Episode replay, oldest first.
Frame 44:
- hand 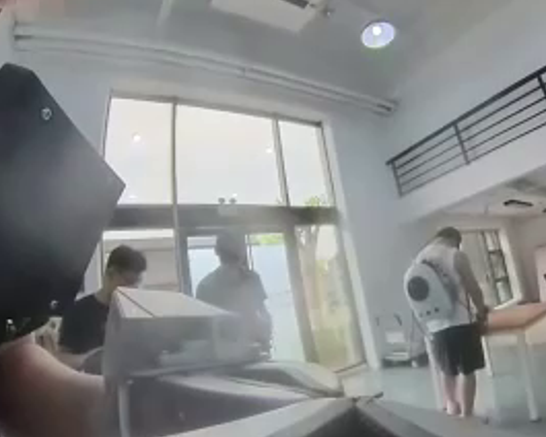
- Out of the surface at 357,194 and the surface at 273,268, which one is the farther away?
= surface at 357,194
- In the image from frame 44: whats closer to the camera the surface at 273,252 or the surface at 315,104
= surface at 273,252
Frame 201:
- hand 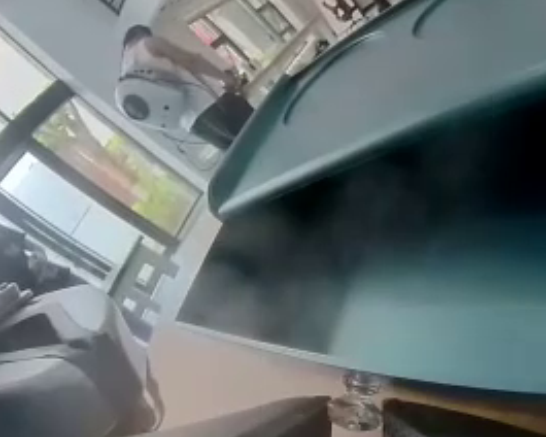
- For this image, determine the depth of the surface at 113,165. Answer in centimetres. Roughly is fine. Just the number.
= 485
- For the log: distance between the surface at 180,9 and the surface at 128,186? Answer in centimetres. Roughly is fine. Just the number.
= 364
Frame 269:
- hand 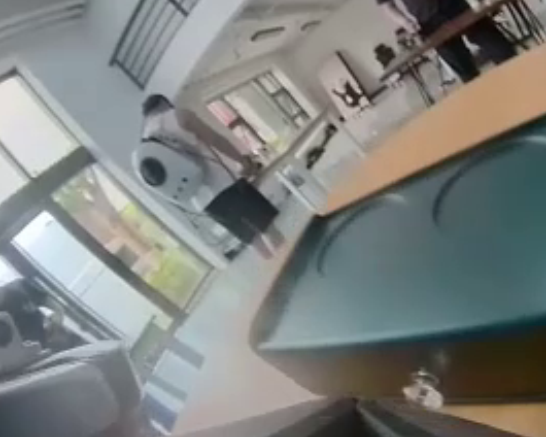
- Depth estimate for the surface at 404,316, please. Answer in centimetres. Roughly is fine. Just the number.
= 15
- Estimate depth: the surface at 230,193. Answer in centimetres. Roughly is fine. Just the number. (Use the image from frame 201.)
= 22
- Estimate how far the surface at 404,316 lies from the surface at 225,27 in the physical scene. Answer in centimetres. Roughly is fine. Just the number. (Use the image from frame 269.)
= 543
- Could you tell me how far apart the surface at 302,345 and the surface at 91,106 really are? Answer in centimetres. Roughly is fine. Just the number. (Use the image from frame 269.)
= 614
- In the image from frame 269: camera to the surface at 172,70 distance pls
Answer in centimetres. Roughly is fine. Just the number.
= 529
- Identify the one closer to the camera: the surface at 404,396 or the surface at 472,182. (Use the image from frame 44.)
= surface at 404,396
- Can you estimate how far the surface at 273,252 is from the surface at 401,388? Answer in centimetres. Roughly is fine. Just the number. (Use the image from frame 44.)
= 291
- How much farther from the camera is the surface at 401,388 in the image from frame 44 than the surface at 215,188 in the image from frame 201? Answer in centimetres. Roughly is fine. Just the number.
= 338
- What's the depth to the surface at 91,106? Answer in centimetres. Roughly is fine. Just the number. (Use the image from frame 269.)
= 510
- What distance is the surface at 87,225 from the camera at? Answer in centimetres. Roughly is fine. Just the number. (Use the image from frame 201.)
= 440
